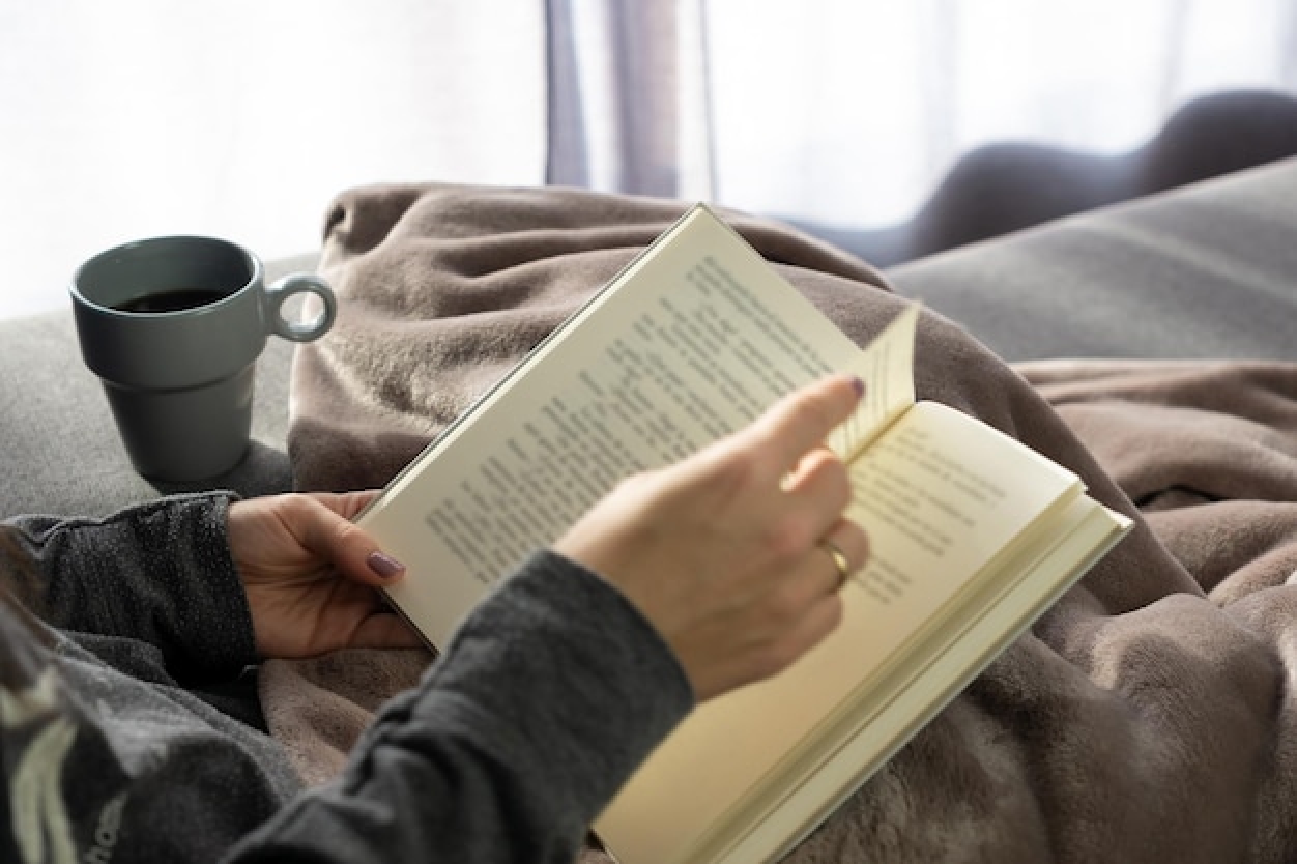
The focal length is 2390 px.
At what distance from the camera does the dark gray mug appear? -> 0.968 m
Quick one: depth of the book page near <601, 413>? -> 0.851 m
